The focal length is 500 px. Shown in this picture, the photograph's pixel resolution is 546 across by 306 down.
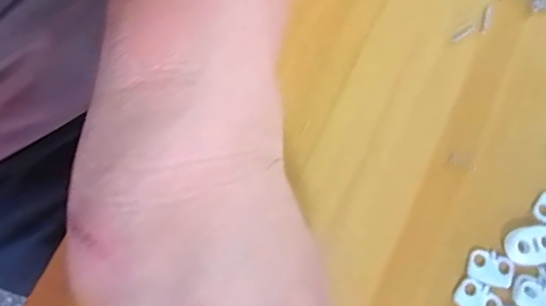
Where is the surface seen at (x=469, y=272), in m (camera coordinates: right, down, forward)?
(0.079, 0.048, 0.198)

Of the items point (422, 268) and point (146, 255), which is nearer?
point (146, 255)

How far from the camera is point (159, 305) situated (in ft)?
0.40

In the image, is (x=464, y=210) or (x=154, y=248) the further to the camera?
(x=464, y=210)

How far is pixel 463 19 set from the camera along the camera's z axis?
0.22m

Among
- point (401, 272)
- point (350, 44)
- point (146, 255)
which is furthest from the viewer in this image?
point (350, 44)

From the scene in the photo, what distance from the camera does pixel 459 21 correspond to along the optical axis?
0.720ft

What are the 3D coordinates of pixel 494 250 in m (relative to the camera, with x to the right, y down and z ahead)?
(0.090, 0.040, 0.201)

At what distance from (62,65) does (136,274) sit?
0.15m

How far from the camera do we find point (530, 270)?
0.654 feet

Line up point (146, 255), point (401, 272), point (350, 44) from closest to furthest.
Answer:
point (146, 255) < point (401, 272) < point (350, 44)

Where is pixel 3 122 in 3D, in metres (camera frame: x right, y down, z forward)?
(-0.131, -0.015, 0.247)

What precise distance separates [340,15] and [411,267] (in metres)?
0.11

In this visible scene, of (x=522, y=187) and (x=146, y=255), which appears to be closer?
(x=146, y=255)

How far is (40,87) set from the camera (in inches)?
9.49

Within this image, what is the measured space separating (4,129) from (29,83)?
32mm

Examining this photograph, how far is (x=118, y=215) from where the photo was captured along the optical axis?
0.418 feet

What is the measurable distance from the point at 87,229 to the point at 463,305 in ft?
0.48

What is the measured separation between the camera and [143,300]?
0.12m

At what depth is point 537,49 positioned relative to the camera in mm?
218

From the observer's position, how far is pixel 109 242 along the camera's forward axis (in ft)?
0.42

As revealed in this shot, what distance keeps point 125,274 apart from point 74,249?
1.7 centimetres

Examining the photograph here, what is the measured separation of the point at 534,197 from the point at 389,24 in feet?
0.32
